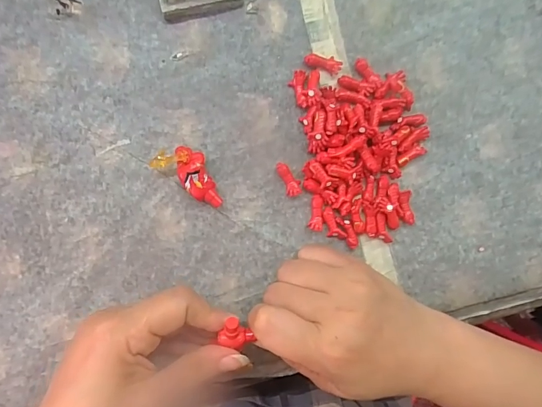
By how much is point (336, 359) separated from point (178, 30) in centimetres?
21.0

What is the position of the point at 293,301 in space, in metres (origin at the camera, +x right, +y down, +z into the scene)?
(0.012, 0.054, 0.223)

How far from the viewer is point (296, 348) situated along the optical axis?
20.5cm

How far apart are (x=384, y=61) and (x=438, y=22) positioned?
0.04m

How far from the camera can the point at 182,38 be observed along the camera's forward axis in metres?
0.24

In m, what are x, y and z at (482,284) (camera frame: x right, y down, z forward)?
(0.143, 0.055, 0.278)

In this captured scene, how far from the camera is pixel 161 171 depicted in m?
0.25

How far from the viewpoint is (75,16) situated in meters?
0.24

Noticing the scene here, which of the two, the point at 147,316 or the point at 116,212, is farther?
the point at 116,212

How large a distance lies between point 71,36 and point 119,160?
78mm

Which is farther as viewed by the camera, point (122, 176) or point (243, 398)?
point (243, 398)

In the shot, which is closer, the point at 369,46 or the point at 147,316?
the point at 147,316

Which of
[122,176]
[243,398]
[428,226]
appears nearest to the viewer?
[122,176]

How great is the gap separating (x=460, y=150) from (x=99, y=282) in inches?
9.77

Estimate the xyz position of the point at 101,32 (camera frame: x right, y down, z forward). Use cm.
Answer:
(-10.3, -10.4, 23.9)

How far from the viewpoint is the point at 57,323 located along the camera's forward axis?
9.63 inches

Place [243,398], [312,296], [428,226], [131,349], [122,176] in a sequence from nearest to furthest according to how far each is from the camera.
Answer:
[131,349], [312,296], [122,176], [428,226], [243,398]

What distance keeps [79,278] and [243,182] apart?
0.389 feet

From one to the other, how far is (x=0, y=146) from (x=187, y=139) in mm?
112

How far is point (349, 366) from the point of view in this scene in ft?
0.69

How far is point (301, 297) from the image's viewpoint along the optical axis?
0.22m

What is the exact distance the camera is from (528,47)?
0.891 feet

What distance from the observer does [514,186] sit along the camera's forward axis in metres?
0.28
